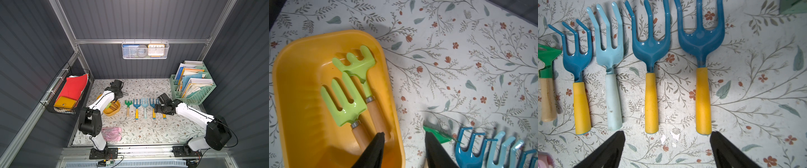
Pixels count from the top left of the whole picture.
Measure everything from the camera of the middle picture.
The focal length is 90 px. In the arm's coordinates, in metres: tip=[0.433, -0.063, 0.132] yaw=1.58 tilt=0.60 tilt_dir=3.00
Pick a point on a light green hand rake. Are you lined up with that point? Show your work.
Light green hand rake: at (357, 62)
Going straight down, the gripper lands at: (399, 122)
Error right in the picture ≈ -0.082 m
Error up in the picture ≈ 0.104 m
Picture right, in the arm's axes = (cos(yaw), sin(yaw)) = (cos(1.58), sin(1.58)) = (-0.009, 1.000)
Picture up, in the arm's axes = (-sin(yaw), cos(yaw)) = (-1.000, -0.009)
Move = error right × picture right + error up × picture up = -0.082 × (-0.009, 1.000) + 0.104 × (-1.000, -0.009) = (-0.103, -0.083) m
Goal = tip + move = (0.433, -0.063) + (-0.103, -0.083) = (0.330, -0.146) m
Distance to move = √((-0.103)² + (-0.083)²) = 0.132 m
Lined up (within 0.02 m)? 0.132 ≥ 0.02, so no
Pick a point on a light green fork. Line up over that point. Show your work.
Light green fork: at (341, 100)
Going straight down, the gripper lands at: (399, 122)
Error right in the picture ≈ -0.116 m
Error up in the picture ≈ 0.031 m
Picture right, in the arm's axes = (cos(yaw), sin(yaw)) = (cos(1.58), sin(1.58)) = (-0.009, 1.000)
Picture up, in the arm's axes = (-sin(yaw), cos(yaw)) = (-1.000, -0.009)
Move = error right × picture right + error up × picture up = -0.116 × (-0.009, 1.000) + 0.031 × (-1.000, -0.009) = (-0.030, -0.116) m
Goal = tip + move = (0.433, -0.063) + (-0.030, -0.116) = (0.403, -0.179) m
Distance to move = √((-0.030)² + (-0.116)²) = 0.120 m
Lined up to begin with (within 0.02 m)? 0.120 ≥ 0.02, so no
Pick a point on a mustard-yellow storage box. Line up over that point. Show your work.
Mustard-yellow storage box: at (298, 87)
Going straight down, the gripper lands at: (399, 122)
Error right in the picture ≈ -0.170 m
Error up in the picture ≈ 0.054 m
Picture right, in the arm's axes = (cos(yaw), sin(yaw)) = (cos(1.58), sin(1.58)) = (-0.009, 1.000)
Picture up, in the arm's axes = (-sin(yaw), cos(yaw)) = (-1.000, -0.009)
Move = error right × picture right + error up × picture up = -0.170 × (-0.009, 1.000) + 0.054 × (-1.000, -0.009) = (-0.052, -0.170) m
Goal = tip + move = (0.433, -0.063) + (-0.052, -0.170) = (0.381, -0.233) m
Distance to move = √((-0.052)² + (-0.170)²) = 0.178 m
Lined up to begin with (within 0.02 m)? 0.178 ≥ 0.02, so no
